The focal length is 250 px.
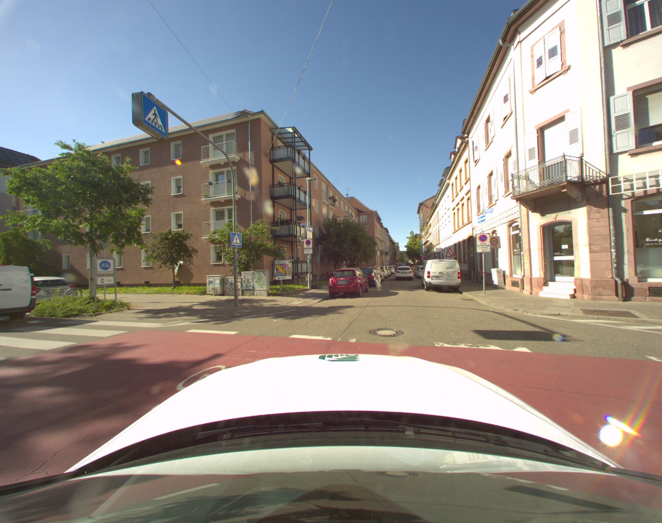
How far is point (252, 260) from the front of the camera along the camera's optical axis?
1486 cm

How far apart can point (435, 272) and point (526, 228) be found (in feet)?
15.1

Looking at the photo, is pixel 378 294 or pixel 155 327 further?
pixel 378 294

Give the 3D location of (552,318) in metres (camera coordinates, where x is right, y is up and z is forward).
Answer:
(5.86, -1.57, 6.70)

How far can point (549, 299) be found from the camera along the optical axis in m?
9.48

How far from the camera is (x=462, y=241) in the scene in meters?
24.3

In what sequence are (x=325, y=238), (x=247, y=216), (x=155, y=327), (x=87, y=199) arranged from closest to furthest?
(x=155, y=327) → (x=87, y=199) → (x=247, y=216) → (x=325, y=238)

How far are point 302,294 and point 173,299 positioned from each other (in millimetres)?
6877

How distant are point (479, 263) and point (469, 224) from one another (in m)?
4.28

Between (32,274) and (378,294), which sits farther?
(378,294)

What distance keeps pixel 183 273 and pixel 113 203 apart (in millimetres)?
10566

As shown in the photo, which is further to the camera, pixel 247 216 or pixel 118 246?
pixel 247 216

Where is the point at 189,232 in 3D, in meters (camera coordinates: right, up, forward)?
(-11.31, 2.10, 19.16)

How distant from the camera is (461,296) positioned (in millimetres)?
12186

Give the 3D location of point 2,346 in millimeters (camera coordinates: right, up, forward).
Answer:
(-7550, -1927, 5617)

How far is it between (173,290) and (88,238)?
673 centimetres

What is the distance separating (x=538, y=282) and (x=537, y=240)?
180cm

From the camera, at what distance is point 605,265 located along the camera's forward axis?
8.77 meters

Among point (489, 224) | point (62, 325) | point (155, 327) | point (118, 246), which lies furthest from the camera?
point (489, 224)

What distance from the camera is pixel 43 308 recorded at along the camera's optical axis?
8.37 m

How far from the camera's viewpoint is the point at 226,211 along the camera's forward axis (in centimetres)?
1856

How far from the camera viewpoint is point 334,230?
26.1 metres

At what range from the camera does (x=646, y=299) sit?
818 cm
